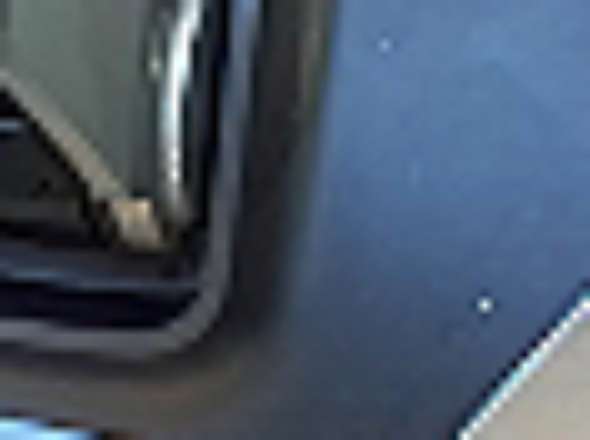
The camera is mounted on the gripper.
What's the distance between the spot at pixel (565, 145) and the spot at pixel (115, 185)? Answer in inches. 7.4 in.
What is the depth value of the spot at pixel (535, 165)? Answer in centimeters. 39.3 cm.
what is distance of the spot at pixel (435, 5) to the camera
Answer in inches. 15.5 in.
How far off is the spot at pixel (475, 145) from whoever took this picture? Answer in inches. 15.6 in.
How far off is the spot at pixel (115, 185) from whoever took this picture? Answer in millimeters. 319 mm.
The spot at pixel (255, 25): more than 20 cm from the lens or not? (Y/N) Y.
